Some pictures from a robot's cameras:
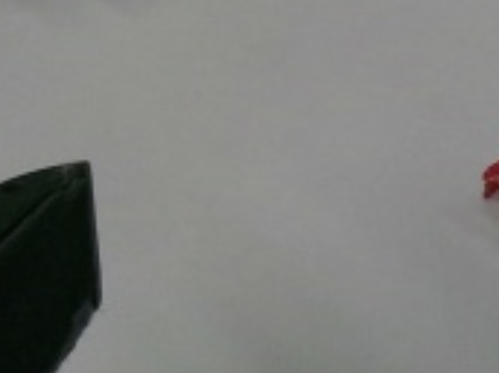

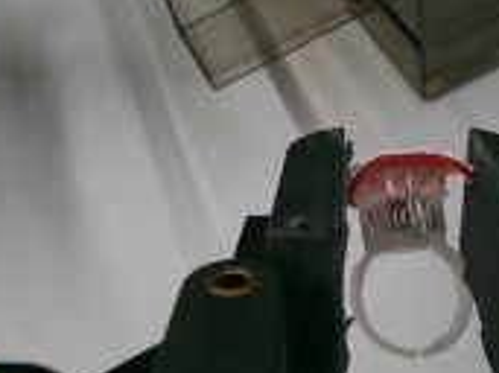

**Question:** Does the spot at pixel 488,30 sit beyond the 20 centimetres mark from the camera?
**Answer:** Yes

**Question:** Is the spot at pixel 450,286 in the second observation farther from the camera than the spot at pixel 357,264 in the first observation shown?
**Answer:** Yes

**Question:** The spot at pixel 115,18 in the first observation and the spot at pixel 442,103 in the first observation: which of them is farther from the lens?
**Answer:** The spot at pixel 115,18 in the first observation

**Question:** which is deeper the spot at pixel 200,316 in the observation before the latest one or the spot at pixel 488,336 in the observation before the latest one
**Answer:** The spot at pixel 200,316 in the observation before the latest one

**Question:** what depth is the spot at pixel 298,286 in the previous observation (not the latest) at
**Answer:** About 18.2 centimetres

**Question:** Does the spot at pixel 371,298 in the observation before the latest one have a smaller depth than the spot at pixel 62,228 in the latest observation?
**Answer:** Yes

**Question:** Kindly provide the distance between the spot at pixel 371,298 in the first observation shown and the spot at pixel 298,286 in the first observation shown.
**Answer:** About 2.1 centimetres

